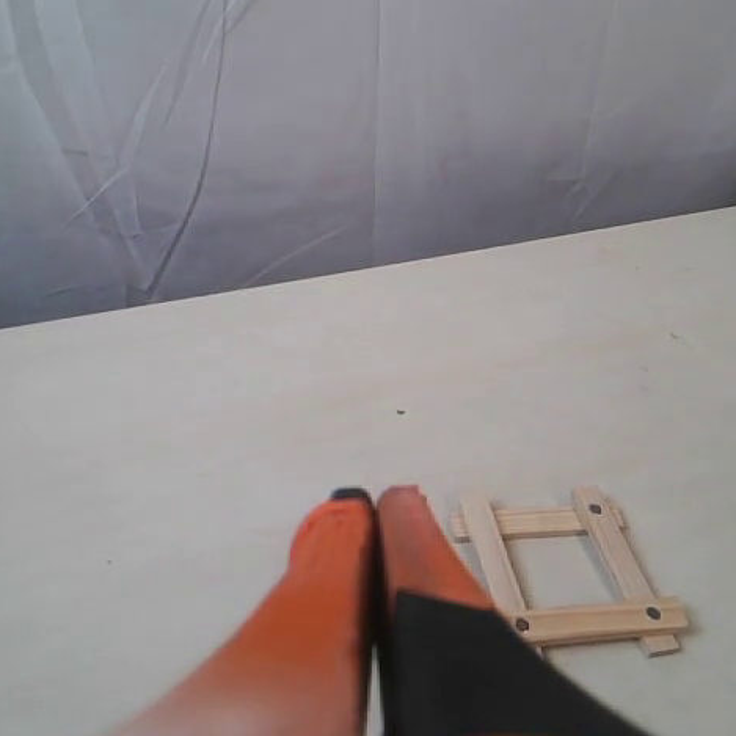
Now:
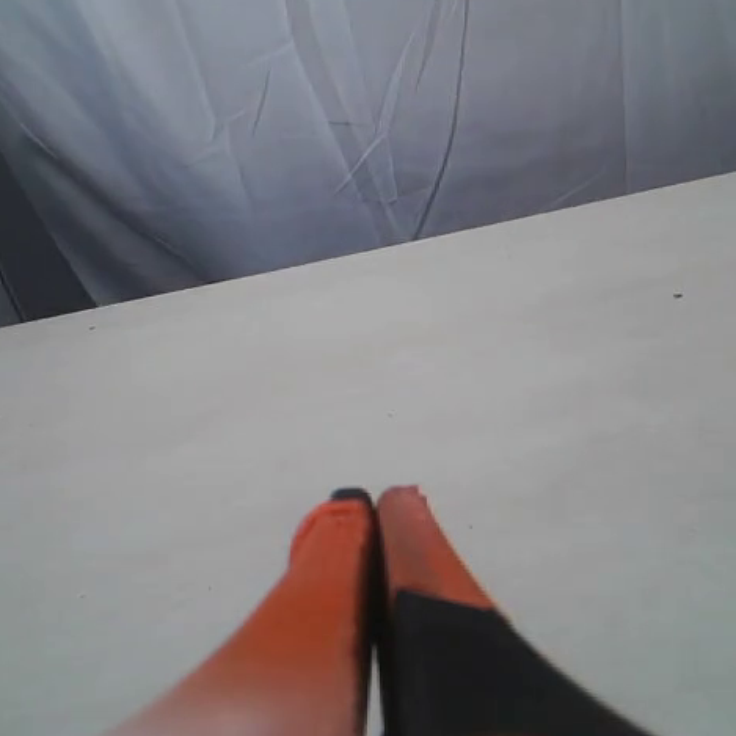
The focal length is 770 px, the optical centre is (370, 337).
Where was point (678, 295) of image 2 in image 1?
[401, 412]
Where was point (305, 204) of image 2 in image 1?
[32, 231]
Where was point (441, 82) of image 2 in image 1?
[193, 124]
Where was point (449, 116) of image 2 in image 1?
[200, 158]
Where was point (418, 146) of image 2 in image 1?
[165, 184]
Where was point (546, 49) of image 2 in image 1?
[304, 105]
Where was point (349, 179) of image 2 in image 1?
[84, 210]
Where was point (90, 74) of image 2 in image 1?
out of view
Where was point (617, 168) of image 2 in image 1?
[366, 220]
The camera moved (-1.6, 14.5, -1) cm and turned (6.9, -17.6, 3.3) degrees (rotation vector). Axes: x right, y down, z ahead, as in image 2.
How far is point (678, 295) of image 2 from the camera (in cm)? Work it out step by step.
In image 1: (401, 412)
Lens distortion: small
With the camera's turn undone = (401, 412) rotated by (-6.9, 17.6, -3.3) degrees = (660, 507)
Shift in y = 507 - 295 = 212 px
Pixels from centre = 507 - 337 = 170 px
Depth = (focal length · move down - pixels from centre · move ahead) / shift = (770 · 14.5 - 170 · (-1)) / 212 = (11165 - (-170)) / 212 = 11335 / 212 = 53.5 cm
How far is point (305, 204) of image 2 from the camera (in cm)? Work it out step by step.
In image 1: (32, 231)
Lens distortion: small
With the camera's turn undone = (32, 231) rotated by (-6.9, 17.6, -3.3) degrees = (287, 341)
Shift in y = 341 - 204 = 137 px
Pixels from centre = 341 - 337 = 4 px
Depth = (focal length · move down - pixels from centre · move ahead) / shift = (770 · 14.5 - 4 · (-1)) / 137 = (11165 - (-4)) / 137 = 11169 / 137 = 81.5 cm
